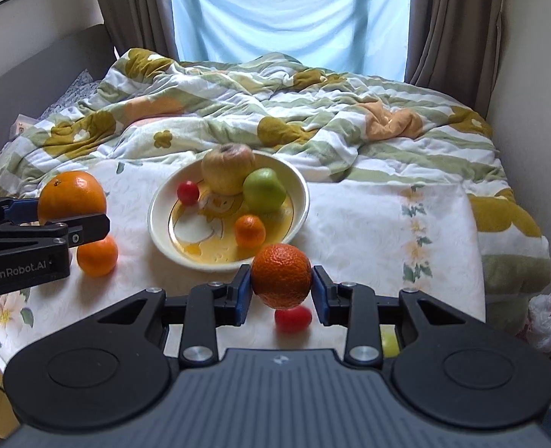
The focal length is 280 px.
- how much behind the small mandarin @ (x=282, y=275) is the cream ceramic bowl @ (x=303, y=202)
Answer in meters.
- It's 0.197 m farther away.
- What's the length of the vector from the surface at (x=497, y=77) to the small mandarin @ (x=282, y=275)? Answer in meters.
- About 1.331 m.
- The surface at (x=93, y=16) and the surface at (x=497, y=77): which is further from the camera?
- The surface at (x=93, y=16) sits farther back.
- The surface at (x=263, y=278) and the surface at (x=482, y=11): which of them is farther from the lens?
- The surface at (x=482, y=11), I'd say.
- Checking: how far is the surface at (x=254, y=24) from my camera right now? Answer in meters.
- That's 1.218 m.
